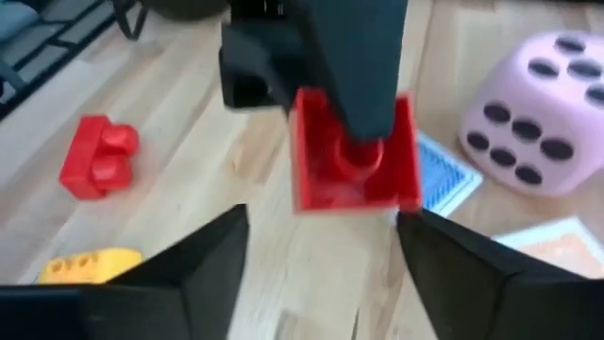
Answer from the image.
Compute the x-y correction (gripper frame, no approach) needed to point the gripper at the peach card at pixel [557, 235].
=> Right by 14.5 cm and down by 4.7 cm
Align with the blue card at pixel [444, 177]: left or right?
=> Right
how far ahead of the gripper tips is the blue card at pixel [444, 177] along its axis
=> 10.1 cm
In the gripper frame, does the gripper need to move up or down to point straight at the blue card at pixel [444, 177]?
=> Down
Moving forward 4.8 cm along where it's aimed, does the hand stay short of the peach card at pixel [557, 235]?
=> Yes
